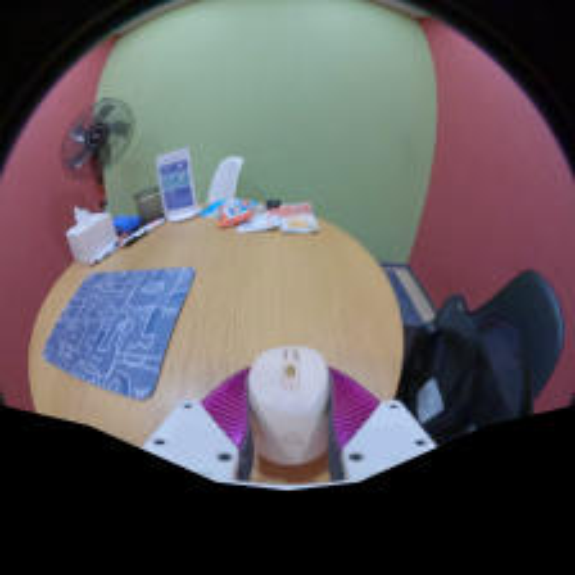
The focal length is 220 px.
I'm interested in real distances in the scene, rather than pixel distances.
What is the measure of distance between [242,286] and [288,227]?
215 mm

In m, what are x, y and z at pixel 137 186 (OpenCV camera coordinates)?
(-1.015, -0.679, 1.140)

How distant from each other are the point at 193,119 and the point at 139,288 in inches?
46.47

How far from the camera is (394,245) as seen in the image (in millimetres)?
1556

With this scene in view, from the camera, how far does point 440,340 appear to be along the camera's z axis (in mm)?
361

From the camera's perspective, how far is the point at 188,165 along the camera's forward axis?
0.48m

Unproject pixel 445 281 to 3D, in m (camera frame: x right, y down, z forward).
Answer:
(1.010, -0.037, 1.181)

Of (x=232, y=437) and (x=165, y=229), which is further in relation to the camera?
(x=165, y=229)

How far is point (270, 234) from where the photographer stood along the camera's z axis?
48.1cm

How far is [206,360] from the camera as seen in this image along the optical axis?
0.24 metres

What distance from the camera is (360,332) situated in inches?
10.95

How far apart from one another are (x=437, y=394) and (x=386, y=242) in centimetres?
141.9

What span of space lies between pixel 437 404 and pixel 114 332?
21.52 inches

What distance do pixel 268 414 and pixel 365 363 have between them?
0.544 ft

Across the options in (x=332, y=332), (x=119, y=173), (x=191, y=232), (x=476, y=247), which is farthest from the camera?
(x=119, y=173)

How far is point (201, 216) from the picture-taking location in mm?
572

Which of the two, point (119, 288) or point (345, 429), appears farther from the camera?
point (119, 288)

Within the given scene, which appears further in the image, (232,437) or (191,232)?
(191,232)

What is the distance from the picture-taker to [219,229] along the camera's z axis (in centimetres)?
50.2

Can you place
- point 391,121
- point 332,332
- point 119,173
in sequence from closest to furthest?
point 332,332, point 391,121, point 119,173

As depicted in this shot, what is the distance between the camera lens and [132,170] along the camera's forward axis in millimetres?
1059

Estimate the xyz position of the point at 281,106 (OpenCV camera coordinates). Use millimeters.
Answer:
(-38, -1001, 943)

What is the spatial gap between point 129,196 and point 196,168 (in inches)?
21.87
